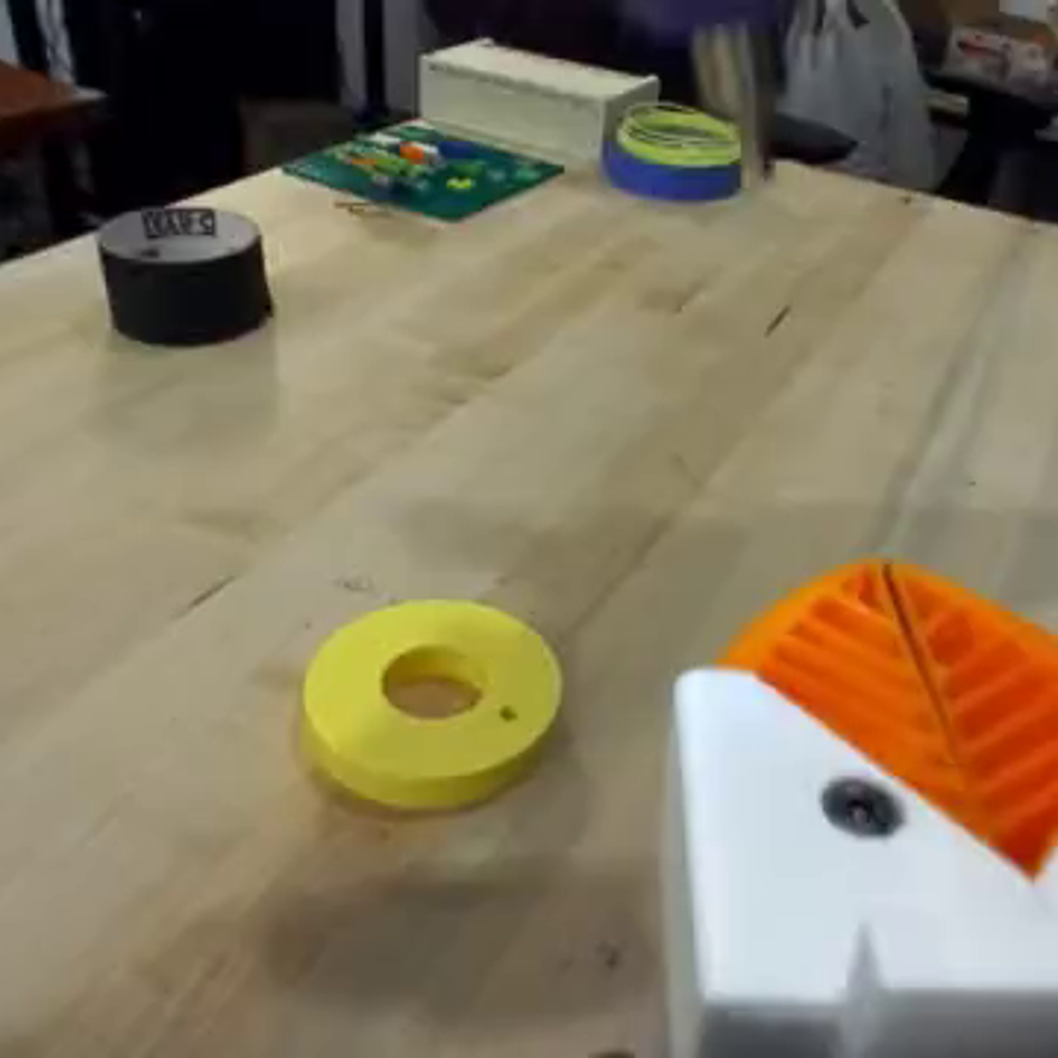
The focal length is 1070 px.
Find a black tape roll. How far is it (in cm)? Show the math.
Pixel: (186, 271)
Endpoints: (104, 286), (264, 263)
Span in the image = √((264 − 104)² + (286 − 263)²) = 162 px
Physical span ≈ 8.2 cm
Depth = focal length × physical span / span in the image = 1070 × 8.2 / 162 = 54.2 cm
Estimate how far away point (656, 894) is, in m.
0.328
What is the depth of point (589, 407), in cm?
57.0
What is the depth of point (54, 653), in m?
0.384
